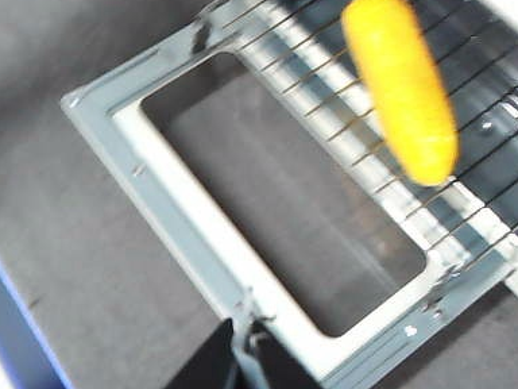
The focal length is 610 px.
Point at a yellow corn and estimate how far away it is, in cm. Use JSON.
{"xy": [390, 54], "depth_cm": 36.1}
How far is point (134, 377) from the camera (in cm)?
40.0
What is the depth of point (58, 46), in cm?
51.4
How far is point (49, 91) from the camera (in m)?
0.50
